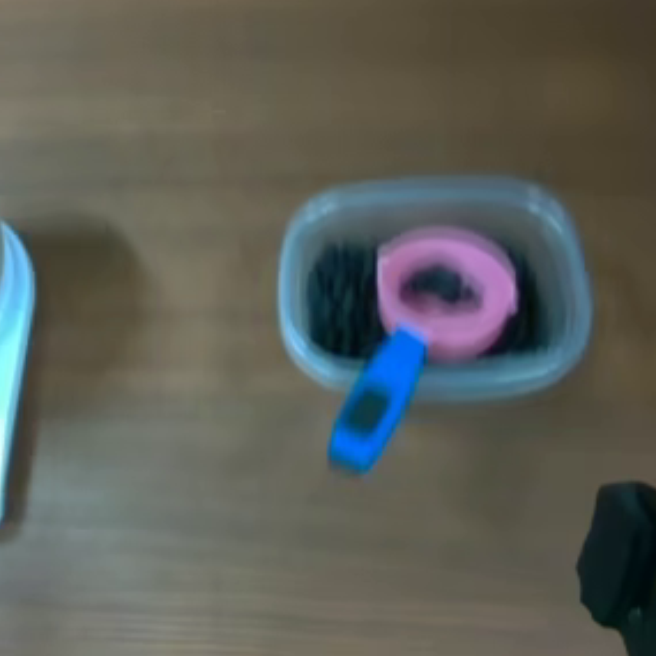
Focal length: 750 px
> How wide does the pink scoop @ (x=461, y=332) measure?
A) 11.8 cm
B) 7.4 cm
B
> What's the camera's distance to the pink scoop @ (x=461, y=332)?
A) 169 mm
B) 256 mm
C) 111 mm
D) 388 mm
D
